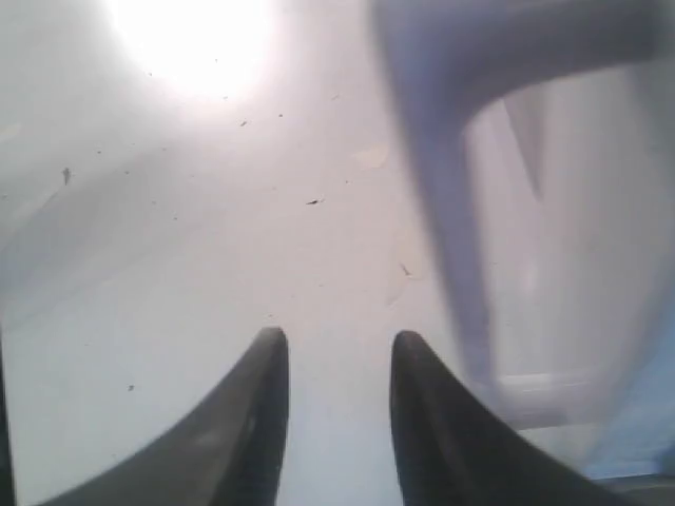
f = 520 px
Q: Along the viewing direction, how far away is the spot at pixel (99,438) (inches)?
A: Approximately 9 in.
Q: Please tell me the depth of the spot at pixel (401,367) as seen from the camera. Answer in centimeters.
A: Approximately 10 cm.
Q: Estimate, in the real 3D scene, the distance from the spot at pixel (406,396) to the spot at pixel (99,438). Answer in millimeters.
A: Approximately 195 mm.
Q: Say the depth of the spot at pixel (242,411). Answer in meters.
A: Approximately 0.08 m.
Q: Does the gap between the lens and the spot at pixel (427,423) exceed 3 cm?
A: Yes.
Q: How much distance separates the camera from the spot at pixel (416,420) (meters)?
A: Approximately 0.08 m.
